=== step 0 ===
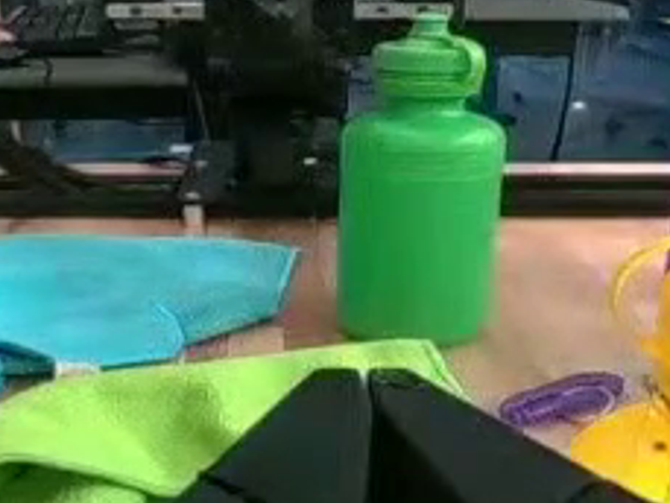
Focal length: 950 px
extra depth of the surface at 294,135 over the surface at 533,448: 27.5 inches
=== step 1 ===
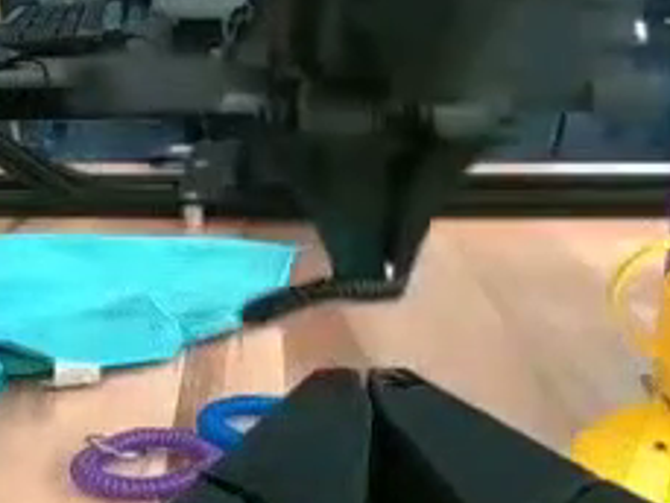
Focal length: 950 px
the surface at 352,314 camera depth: 22.9 inches
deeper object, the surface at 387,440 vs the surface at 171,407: the surface at 171,407
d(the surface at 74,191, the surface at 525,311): 17.2 inches
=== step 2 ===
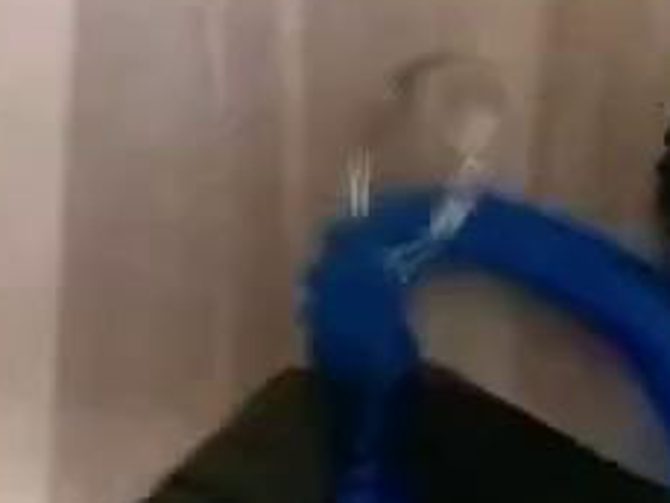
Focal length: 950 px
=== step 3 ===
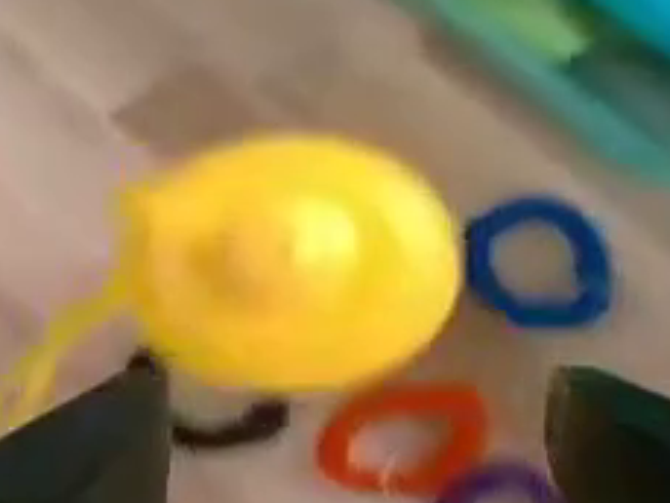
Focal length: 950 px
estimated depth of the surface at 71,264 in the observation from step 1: 23.2 inches
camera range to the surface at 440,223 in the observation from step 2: 4.0 inches
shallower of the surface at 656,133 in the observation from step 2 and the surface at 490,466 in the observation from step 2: the surface at 490,466 in the observation from step 2
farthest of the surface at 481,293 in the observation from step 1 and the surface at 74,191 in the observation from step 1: the surface at 74,191 in the observation from step 1
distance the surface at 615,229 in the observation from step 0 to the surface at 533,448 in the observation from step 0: 28.4 inches
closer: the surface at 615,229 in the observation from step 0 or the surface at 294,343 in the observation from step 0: the surface at 294,343 in the observation from step 0
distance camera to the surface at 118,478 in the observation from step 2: 4.0 inches
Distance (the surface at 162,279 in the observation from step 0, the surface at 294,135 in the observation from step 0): 9.5 inches
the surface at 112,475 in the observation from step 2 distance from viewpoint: 4.0 inches
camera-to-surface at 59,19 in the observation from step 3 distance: 14.8 inches
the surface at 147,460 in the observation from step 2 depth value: 4.0 inches
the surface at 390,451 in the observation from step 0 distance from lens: 3.5 inches
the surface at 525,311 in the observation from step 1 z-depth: 23.5 inches
